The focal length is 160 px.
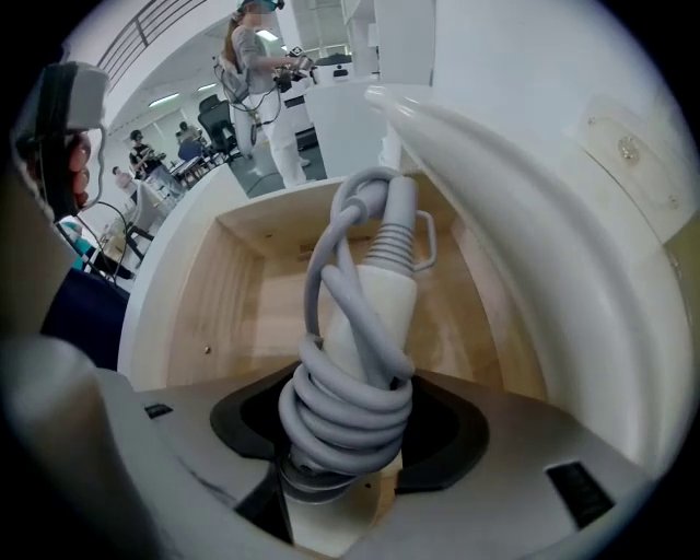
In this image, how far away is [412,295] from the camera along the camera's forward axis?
0.225ft

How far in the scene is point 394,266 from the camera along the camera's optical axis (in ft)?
0.213

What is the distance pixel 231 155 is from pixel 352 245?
309.7 cm

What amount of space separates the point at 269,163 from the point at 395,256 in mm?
2487

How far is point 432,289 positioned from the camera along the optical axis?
5.74 inches

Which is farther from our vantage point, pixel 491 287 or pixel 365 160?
pixel 365 160

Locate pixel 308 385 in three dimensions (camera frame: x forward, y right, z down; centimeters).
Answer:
(6.4, -1.8, 4.7)

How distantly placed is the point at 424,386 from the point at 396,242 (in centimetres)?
6.5

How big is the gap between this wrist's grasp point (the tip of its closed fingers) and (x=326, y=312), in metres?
0.055

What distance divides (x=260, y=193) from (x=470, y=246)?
6.167 feet

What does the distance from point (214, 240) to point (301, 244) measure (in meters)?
0.088

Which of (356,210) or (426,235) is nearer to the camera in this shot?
(356,210)

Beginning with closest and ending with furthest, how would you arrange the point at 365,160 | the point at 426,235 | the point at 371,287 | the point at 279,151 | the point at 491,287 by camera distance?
the point at 371,287 < the point at 491,287 < the point at 426,235 < the point at 365,160 < the point at 279,151

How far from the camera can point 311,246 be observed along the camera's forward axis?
18.0 cm

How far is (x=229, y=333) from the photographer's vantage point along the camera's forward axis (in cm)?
13.4

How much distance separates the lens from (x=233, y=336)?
13.9 cm

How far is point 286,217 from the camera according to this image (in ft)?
0.476

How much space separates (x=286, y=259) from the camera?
7.27 inches

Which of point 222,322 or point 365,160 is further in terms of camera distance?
point 365,160

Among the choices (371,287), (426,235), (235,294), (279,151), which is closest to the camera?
(371,287)

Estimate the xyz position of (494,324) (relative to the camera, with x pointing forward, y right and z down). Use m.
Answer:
(0.116, 0.129, 0.041)

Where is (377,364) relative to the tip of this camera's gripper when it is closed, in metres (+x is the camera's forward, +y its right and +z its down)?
(-0.042, 0.019, -0.017)

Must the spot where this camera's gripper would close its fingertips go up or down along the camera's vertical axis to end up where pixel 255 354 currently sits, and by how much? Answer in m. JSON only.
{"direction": "down", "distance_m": 0.022}

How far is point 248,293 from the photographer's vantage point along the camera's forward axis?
16.9 centimetres

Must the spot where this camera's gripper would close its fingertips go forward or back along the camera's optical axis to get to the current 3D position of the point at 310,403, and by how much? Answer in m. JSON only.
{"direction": "back", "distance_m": 0.048}

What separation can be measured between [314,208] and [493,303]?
18.1 cm

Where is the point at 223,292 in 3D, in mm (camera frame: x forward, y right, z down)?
(135, -120, 13)
